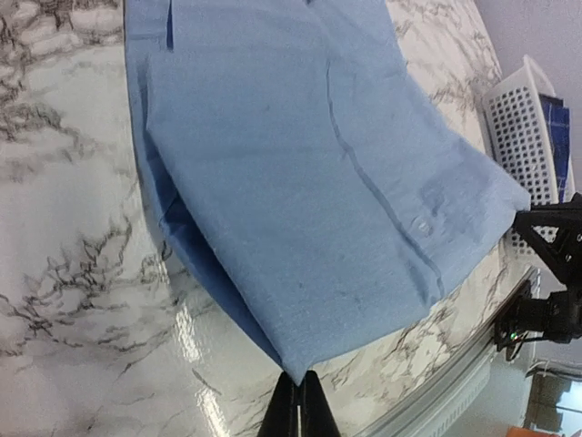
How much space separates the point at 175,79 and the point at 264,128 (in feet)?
0.214

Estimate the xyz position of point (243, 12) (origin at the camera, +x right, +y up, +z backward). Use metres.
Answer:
(-0.040, 0.157, -0.188)

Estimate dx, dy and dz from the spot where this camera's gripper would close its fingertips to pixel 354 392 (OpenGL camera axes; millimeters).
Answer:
(50, -95, -147)

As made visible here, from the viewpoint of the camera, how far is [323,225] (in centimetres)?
18.6

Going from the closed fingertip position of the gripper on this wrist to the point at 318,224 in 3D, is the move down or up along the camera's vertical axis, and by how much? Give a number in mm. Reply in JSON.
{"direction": "up", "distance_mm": 53}

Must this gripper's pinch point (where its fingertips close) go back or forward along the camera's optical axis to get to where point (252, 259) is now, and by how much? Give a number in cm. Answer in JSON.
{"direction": "forward", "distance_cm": 6.4}

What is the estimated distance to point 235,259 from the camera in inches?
5.83

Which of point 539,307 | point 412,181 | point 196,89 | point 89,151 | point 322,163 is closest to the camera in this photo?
point 89,151

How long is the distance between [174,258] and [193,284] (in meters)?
0.020

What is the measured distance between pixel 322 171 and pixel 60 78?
0.601ft

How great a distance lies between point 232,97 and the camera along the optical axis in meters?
0.182

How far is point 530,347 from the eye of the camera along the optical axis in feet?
1.826

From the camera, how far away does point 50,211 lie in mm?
132

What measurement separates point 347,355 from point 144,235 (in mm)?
182

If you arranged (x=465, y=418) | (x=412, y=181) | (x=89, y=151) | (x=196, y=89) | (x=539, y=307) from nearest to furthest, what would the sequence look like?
(x=89, y=151) → (x=196, y=89) → (x=412, y=181) → (x=465, y=418) → (x=539, y=307)

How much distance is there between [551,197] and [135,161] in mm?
476

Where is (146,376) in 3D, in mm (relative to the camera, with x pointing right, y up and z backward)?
(-91, -92, -155)

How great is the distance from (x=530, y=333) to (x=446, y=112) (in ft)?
1.376

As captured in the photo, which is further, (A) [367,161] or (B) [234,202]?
(A) [367,161]

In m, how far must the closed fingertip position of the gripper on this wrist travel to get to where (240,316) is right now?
0.060

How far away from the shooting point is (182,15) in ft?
0.544

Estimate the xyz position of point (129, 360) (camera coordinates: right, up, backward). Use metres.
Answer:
(-0.099, -0.080, -0.151)

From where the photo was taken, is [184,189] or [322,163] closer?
[184,189]

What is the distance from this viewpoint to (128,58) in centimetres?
15.5

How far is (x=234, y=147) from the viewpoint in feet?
0.584

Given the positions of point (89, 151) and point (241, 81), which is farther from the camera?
point (241, 81)

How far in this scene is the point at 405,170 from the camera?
23.2 centimetres
